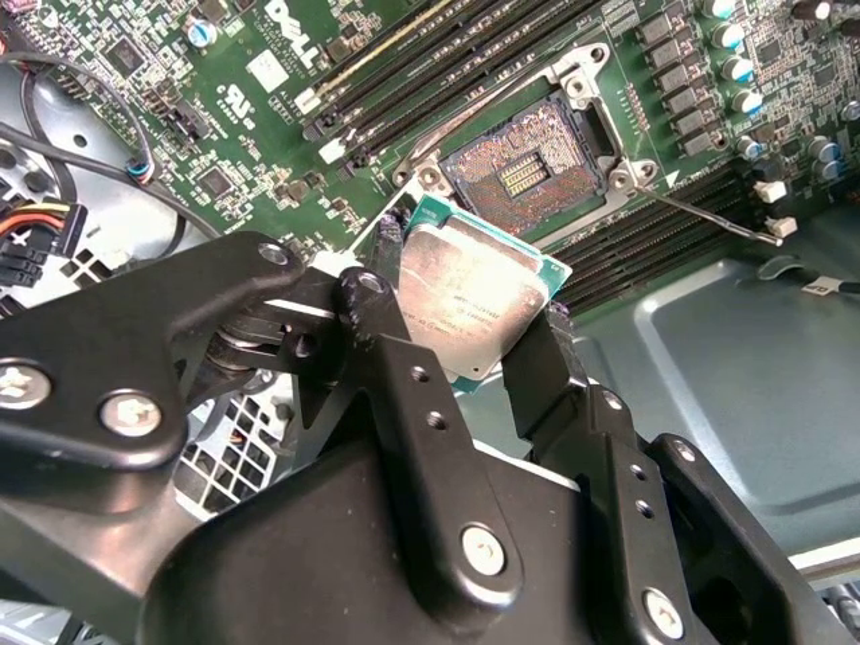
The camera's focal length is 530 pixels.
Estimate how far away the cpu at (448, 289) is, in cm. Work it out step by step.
True span ≈ 4.1 cm
Edges: (399, 260), (523, 333)
Apparent span = √((523 - 399)² + (333 - 260)²) = 144 px
Distance from the camera = focal length × true span / apparent span = 530 × 4.1 / 144 = 15.1 cm
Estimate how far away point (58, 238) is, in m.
0.218
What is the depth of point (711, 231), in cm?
25.4
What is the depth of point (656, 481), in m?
0.096
